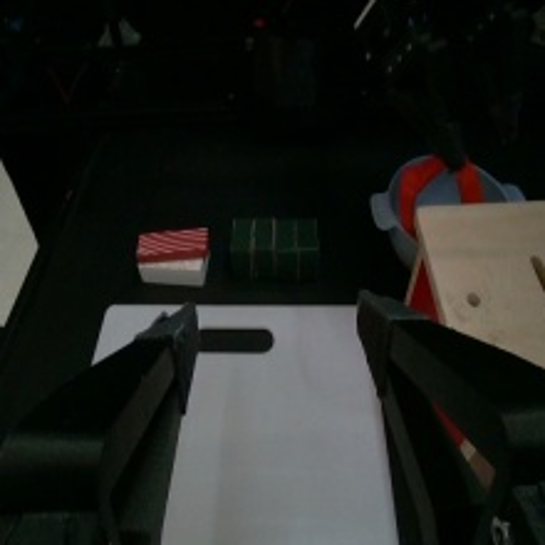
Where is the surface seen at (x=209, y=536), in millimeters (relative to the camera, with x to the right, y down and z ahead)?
(-46, 142, 276)

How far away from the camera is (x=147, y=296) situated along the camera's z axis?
398 millimetres

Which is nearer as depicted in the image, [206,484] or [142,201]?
[206,484]

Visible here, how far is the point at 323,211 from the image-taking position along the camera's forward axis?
0.46 m

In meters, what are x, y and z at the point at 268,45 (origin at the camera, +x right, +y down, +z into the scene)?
(-0.005, -0.222, 0.505)

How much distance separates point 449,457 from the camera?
11.0 centimetres

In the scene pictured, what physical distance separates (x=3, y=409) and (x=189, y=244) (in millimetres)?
204

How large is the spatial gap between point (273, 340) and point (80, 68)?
53.8cm

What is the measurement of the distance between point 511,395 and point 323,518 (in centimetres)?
23.2

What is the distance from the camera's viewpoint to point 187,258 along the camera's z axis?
401 mm

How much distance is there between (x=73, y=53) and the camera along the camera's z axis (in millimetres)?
642

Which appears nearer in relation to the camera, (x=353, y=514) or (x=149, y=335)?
(x=149, y=335)

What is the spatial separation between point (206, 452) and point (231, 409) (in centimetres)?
3.3

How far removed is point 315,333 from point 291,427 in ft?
0.25

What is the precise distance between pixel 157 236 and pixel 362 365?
23.1cm

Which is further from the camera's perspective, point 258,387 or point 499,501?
point 258,387

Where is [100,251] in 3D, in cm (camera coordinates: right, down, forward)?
(-19.8, -1.8, 43.6)

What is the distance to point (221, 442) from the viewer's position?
313 mm

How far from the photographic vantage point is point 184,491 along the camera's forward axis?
0.29 metres

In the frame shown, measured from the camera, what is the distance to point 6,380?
0.35 metres

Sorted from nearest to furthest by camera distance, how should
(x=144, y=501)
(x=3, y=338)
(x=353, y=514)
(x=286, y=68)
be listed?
(x=144, y=501)
(x=353, y=514)
(x=3, y=338)
(x=286, y=68)

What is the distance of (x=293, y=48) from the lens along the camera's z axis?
1.627ft

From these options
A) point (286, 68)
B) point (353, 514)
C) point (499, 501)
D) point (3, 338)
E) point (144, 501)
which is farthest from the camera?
point (286, 68)
